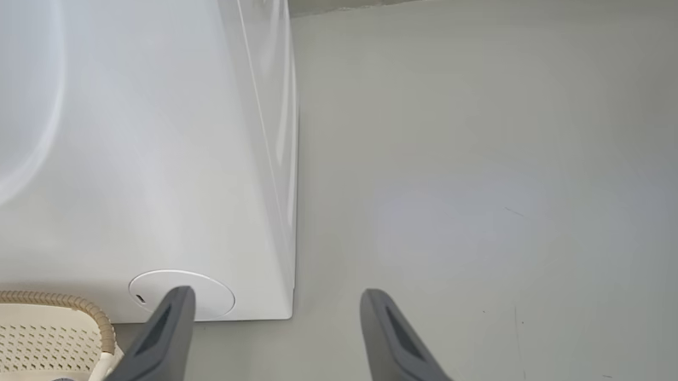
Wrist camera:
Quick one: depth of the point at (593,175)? approximately 0.590 m
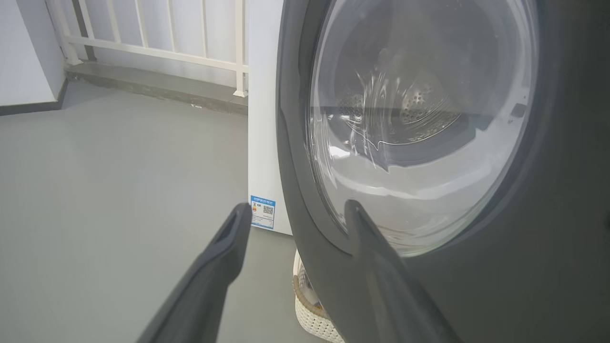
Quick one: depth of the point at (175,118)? approximately 1.162 m
